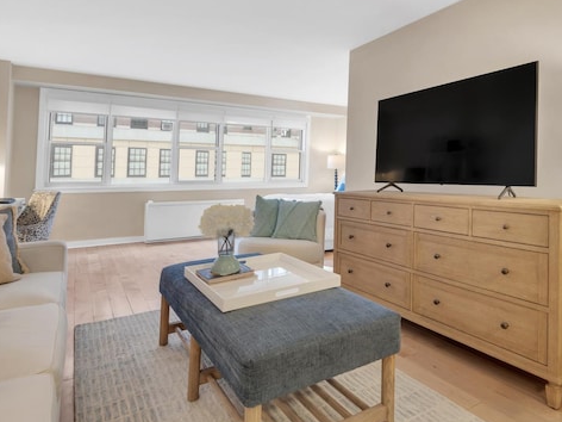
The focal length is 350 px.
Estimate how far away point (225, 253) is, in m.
1.786
